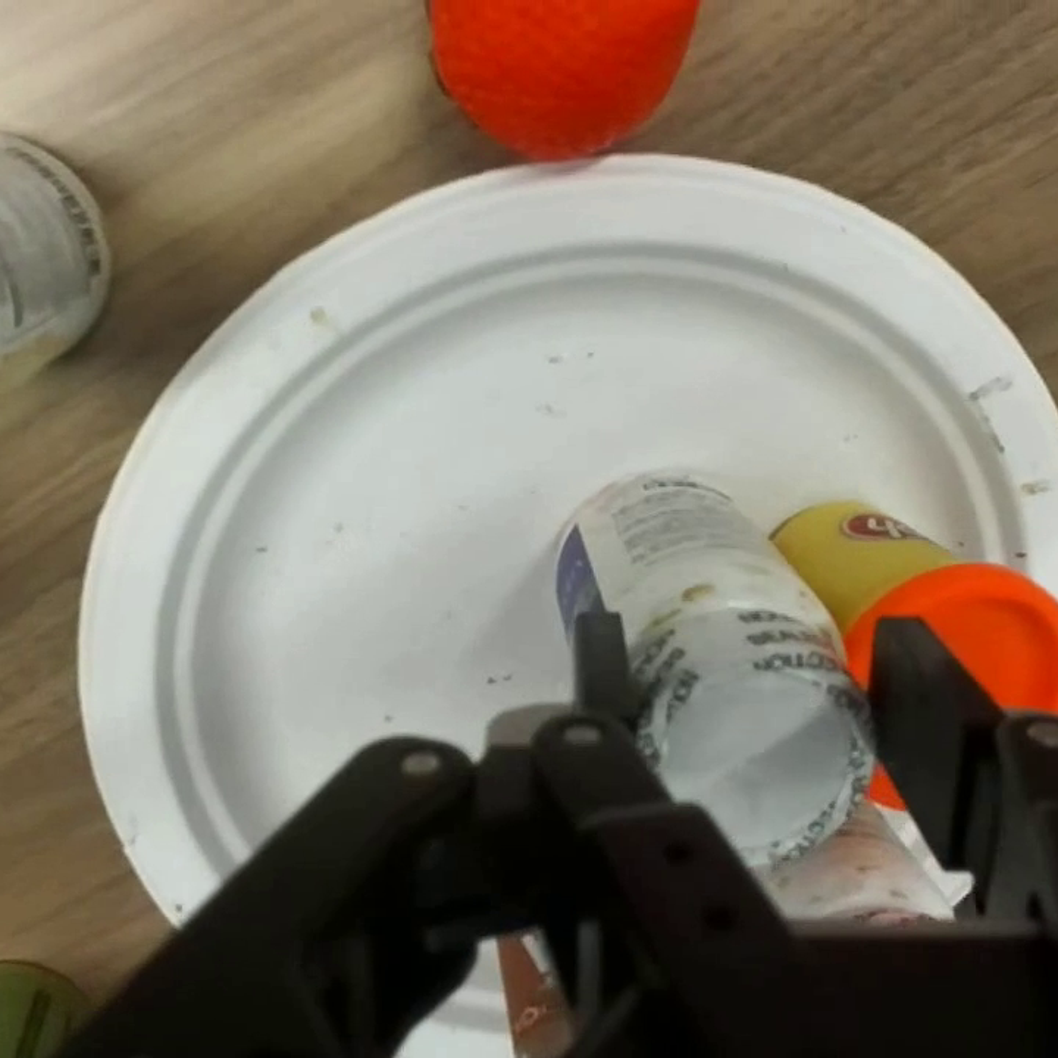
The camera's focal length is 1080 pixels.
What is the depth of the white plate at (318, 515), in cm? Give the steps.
True size ≈ 19.4 cm
Opposite edges: (79, 624), (1015, 336)
Size in pixels = √((1015 − 79)² + (624 − 336)²) = 979 px
Distance = focal length × true size ÷ size in pixels = 1080 × 19.4 ÷ 979 = 21.4 cm
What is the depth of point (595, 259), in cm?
20.2
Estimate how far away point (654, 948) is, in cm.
8.5
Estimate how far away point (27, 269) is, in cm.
15.5
